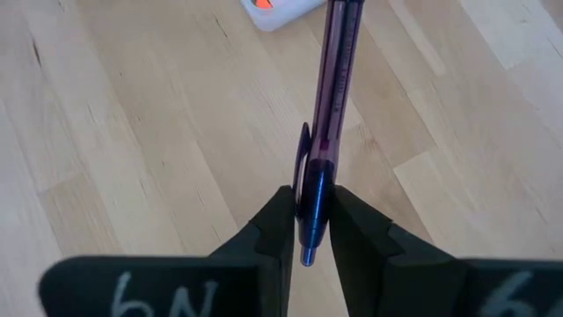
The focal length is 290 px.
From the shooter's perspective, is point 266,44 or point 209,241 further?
point 266,44

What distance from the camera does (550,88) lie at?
0.260 m

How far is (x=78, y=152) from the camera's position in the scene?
25.1 centimetres

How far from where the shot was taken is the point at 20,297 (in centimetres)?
22.9

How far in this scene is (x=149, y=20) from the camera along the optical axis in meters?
0.274

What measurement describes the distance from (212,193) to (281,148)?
0.071m

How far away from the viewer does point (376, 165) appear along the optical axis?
0.249 meters

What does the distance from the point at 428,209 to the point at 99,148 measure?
29.2 cm

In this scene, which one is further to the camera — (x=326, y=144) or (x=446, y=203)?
(x=446, y=203)

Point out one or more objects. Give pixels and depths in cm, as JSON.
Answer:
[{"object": "thin dark red pen", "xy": [330, 105], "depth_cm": 9.3}]

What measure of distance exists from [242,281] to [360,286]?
47 millimetres

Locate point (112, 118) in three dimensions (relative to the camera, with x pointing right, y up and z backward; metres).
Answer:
(-0.152, 0.036, -0.256)

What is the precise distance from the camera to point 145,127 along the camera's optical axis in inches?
10.05

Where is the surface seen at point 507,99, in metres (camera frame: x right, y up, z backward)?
(0.208, 0.055, -0.259)

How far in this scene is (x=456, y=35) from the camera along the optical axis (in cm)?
27.0

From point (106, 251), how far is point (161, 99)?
5.47 inches

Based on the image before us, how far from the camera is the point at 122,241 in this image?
0.779ft
